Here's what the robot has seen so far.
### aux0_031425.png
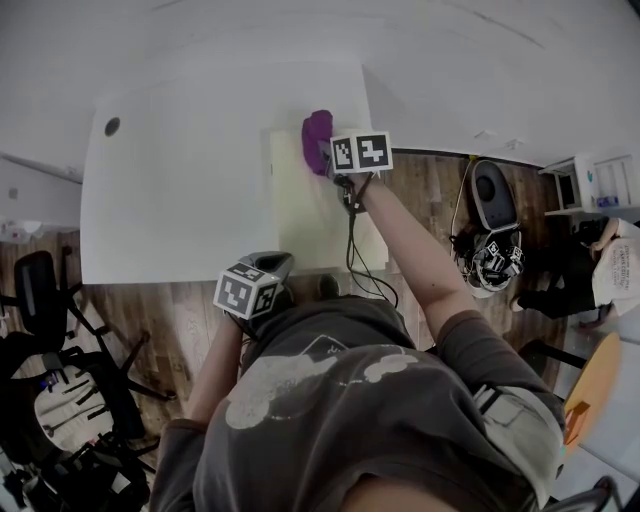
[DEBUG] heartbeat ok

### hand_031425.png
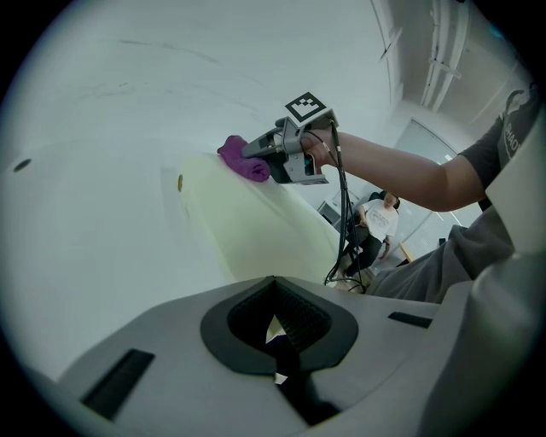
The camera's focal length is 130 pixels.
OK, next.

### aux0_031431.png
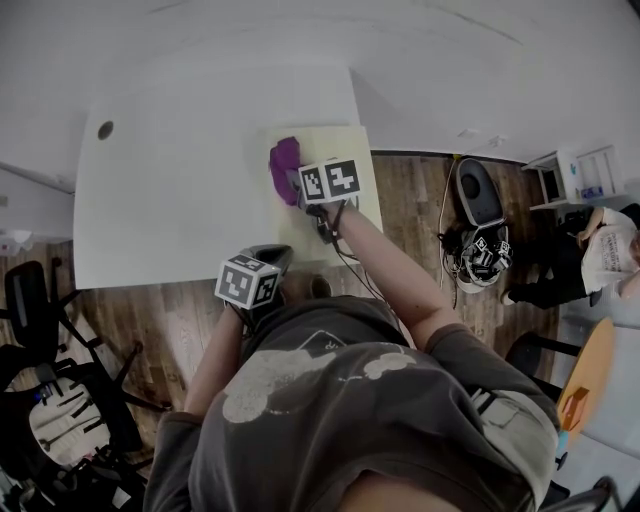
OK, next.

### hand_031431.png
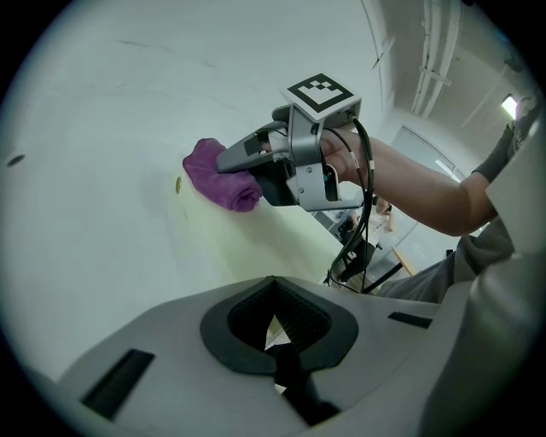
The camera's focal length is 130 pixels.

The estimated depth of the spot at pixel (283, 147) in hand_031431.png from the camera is 12.9cm.
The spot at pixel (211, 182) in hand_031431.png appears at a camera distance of 16.7cm.
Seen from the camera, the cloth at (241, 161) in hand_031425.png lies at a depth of 25.4cm.
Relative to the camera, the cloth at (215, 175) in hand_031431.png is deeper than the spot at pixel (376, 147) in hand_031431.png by 4.7cm.
